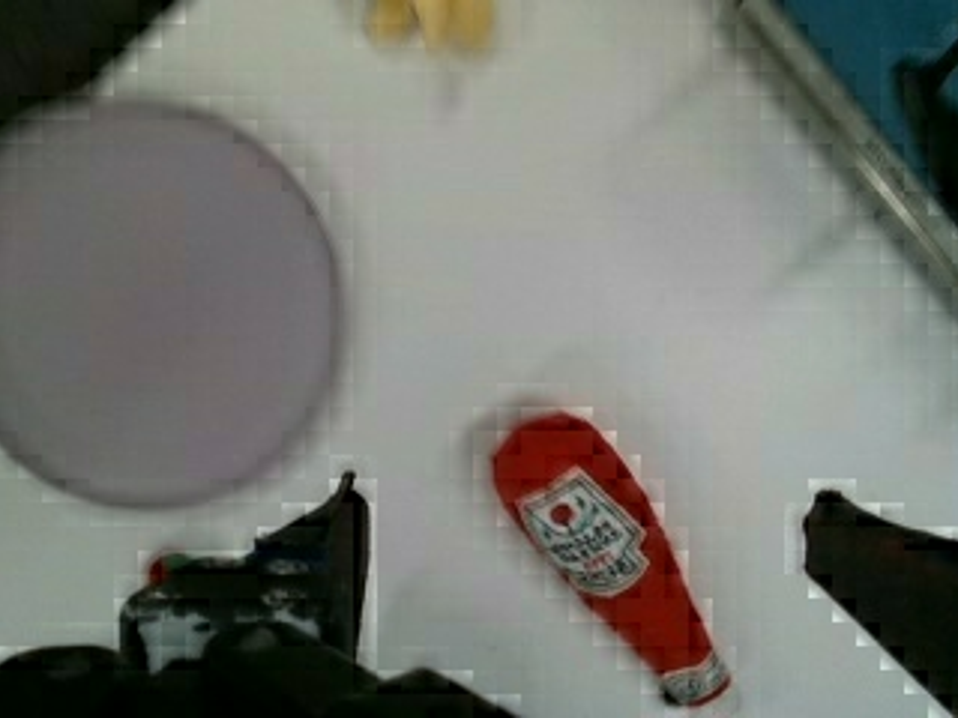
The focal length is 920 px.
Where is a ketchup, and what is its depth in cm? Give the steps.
Pixel: (567, 486)
Opposite edges: (580, 590), (661, 529)
Apparent size = √((661 − 580)² + (590 − 529)²) = 101 px
Real size ≈ 5.9 cm
Depth = focal length × real size / apparent size = 920 × 5.9 / 101 = 53.7 cm
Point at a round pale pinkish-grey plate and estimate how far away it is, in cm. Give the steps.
Pixel: (139, 297)
Opposite edges: (139, 103), (139, 504)
Apparent size = 504 − 103 = 401 px
Real size ≈ 23.9 cm
Depth = focal length × real size / apparent size = 920 × 23.9 / 401 = 54.8 cm
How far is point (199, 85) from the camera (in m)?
0.553
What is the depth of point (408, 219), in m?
0.569
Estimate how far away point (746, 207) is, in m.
0.578
